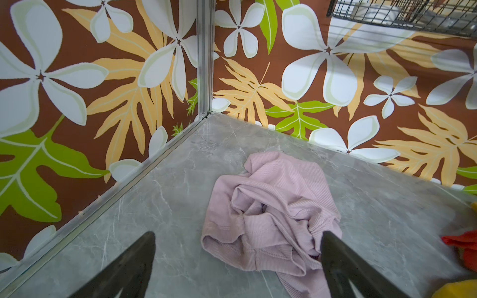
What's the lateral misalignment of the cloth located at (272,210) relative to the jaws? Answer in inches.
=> For the cloth located at (272,210): 2.2 in to the right.
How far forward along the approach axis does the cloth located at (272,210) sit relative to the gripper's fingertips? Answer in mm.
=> Roughly 127 mm ahead of the tips.
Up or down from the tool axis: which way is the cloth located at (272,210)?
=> For pointing at the cloth located at (272,210), the required vertical shift in the gripper's frame is down.
